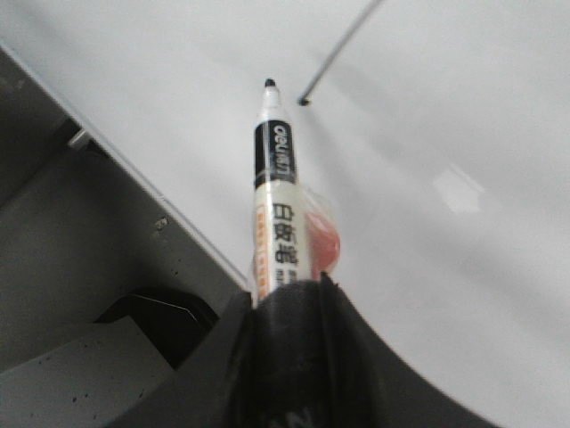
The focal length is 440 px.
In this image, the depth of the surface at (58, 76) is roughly 17 inches.
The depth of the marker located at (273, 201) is 5 inches.
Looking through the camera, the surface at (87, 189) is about 47 inches away.
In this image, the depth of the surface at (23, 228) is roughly 47 inches.
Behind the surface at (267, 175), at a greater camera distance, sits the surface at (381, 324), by 5 inches.
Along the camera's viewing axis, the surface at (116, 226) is 45 inches out.
